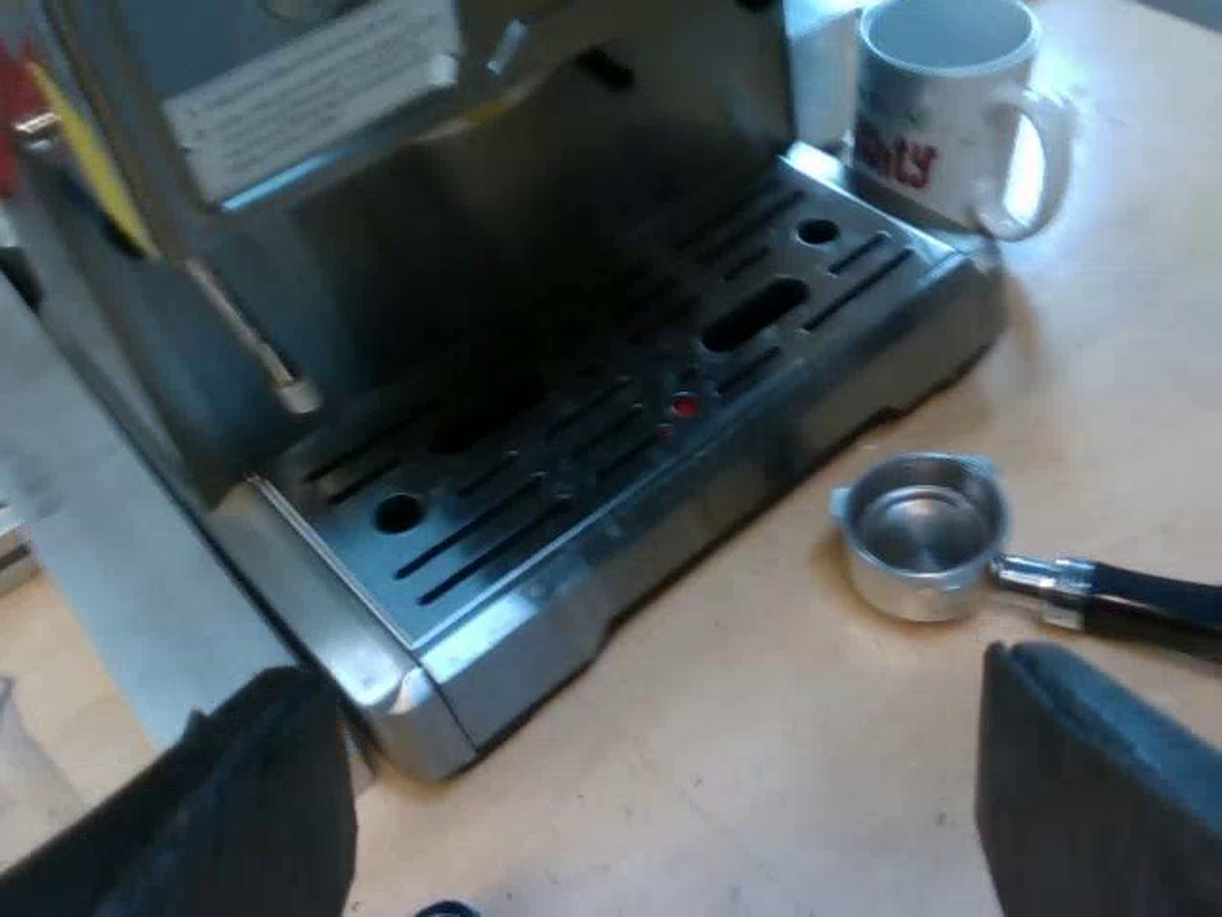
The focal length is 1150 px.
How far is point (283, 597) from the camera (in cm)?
41.1
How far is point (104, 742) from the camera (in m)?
0.442
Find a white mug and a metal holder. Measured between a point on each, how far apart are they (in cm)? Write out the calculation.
White mug: at (946, 107), depth ≈ 51.8 cm
Metal holder: at (927, 535), depth ≈ 44.2 cm
Offset across the image ≈ 18.9 cm
Depth offset = 51.8 - 44.2 = 7.6 cm
Total distance = √(offset across the image² + depth offset²) = √(18.9² + 7.6²) = 20.4 cm
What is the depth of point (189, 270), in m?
0.377
